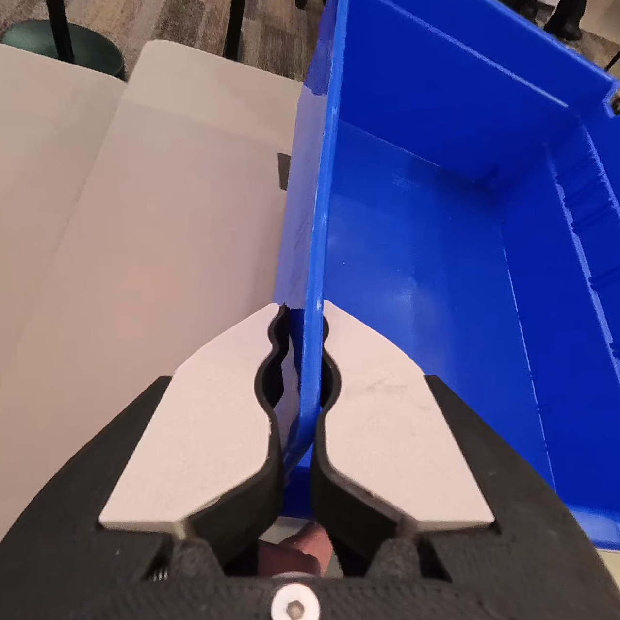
Operator: Find the distance between the surface at (259, 401) and the camera.
Robot: 0.084 m.
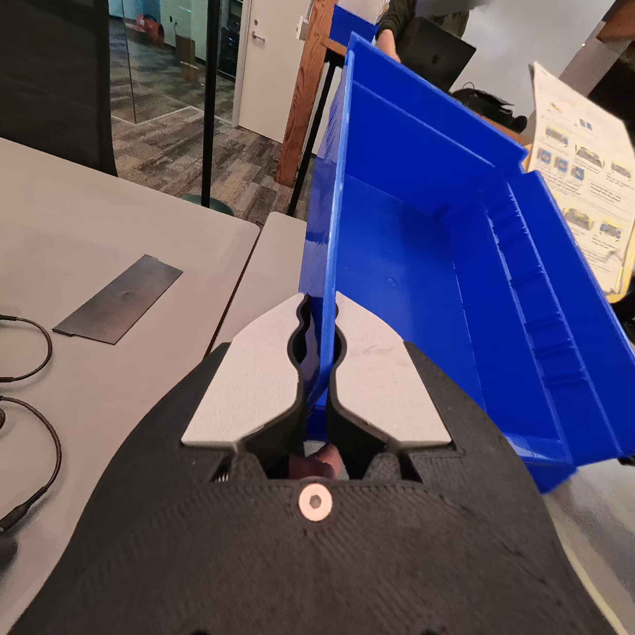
Operator: Find the distance between the surface at (352, 379) and the camera.
Robot: 0.079 m.
